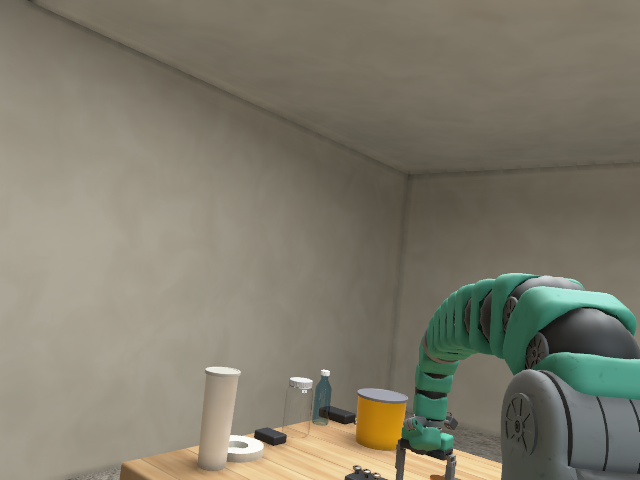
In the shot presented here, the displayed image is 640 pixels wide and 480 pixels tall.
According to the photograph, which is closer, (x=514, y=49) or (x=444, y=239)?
(x=514, y=49)

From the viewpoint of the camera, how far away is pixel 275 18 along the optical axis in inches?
103.20

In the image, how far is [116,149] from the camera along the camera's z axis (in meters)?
3.124

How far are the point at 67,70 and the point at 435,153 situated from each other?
3.189 metres

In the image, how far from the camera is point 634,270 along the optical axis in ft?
14.231

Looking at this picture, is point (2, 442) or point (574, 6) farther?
point (2, 442)

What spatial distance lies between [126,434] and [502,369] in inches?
134.52

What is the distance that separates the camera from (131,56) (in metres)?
3.180

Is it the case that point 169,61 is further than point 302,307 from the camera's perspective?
No

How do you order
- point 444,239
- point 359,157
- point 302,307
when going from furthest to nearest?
point 444,239 > point 359,157 > point 302,307

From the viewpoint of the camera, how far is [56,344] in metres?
2.888

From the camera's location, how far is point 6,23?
8.660ft

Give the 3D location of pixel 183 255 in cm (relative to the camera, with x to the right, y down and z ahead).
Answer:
(-94.0, 10.7, 352.6)

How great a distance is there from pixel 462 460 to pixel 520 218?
12.483ft

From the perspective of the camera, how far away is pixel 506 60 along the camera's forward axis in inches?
110.57

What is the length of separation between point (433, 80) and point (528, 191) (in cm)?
229.3

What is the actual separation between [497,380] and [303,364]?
1913mm

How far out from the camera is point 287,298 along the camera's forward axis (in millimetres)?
4353

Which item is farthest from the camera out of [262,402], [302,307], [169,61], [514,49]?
[302,307]

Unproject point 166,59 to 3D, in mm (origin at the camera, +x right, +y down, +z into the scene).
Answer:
(-989, -1163, 3299)

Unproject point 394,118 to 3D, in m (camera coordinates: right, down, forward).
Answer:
(0.577, -0.942, 3.969)

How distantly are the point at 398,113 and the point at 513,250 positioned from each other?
6.658ft

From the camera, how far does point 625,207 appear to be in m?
4.440
